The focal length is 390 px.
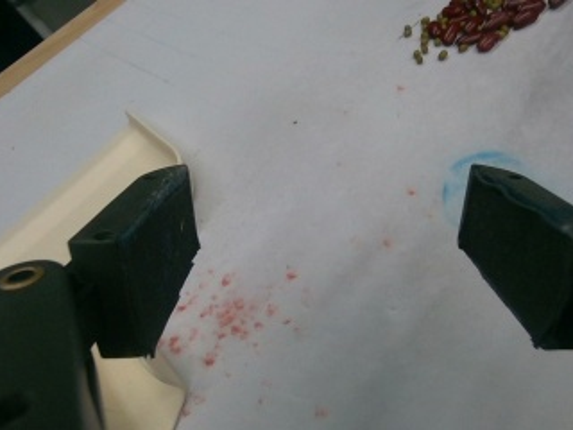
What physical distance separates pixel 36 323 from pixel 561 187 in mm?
189

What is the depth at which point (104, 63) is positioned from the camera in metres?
0.338

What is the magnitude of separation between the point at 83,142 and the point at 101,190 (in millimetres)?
60

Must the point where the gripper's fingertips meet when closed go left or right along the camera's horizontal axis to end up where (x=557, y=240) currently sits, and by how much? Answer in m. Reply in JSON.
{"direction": "right", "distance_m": 0.044}

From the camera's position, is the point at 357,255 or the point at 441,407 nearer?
the point at 441,407

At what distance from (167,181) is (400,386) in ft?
0.364

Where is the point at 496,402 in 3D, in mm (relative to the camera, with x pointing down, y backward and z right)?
(65, -131, 73)

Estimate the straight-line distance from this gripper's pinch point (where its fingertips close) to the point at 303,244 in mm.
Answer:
82

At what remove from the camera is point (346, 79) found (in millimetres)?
237

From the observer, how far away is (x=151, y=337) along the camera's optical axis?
8.4cm

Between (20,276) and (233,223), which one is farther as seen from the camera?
(233,223)

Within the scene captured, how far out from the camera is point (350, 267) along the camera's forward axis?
0.173 m

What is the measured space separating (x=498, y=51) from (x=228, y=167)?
168mm

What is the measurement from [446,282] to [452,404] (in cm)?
4.6

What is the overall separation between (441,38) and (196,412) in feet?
0.778

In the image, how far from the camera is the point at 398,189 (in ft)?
0.612

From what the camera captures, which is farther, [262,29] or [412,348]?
[262,29]

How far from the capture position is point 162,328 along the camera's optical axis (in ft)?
0.293

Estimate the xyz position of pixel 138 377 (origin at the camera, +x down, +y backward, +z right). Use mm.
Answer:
(72, -175, -65)

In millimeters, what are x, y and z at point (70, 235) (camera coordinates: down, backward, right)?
(12, -236, -127)

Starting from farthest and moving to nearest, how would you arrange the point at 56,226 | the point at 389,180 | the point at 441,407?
the point at 56,226
the point at 389,180
the point at 441,407

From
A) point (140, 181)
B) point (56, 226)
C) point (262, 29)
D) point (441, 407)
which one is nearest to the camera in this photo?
point (140, 181)

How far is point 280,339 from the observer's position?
16.6 cm

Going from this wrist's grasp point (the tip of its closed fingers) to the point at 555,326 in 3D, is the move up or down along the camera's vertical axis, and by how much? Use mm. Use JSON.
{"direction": "down", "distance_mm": 28}

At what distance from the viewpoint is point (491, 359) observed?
138mm

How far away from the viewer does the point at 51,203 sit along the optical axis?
0.839 ft

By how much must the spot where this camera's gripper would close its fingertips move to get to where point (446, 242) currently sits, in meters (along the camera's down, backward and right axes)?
(0.017, -0.058, 0.059)
